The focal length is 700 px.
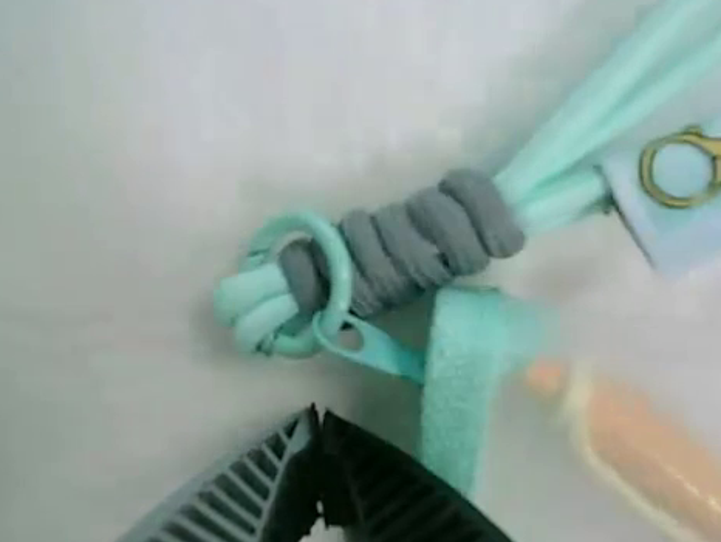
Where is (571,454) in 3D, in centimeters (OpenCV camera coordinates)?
(4.7, 4.1, 15.3)

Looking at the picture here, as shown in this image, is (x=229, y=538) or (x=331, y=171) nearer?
(x=229, y=538)

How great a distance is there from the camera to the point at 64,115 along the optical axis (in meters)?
0.15

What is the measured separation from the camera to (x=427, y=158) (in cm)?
14.3

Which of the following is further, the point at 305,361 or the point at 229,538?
the point at 305,361

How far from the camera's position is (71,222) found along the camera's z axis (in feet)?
0.49

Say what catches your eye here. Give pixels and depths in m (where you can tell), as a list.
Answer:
- mint ring (288,284)
- grey knot (429,236): 0.135 m

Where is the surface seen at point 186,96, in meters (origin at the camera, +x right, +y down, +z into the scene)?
(-0.035, -0.035, 0.144)

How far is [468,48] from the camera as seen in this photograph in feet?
0.46

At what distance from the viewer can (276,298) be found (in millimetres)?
139

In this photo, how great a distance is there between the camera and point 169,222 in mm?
147

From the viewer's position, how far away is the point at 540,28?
0.14 metres

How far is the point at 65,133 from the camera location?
146mm

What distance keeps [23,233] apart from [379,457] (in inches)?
3.62

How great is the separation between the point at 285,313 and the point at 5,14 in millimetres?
82
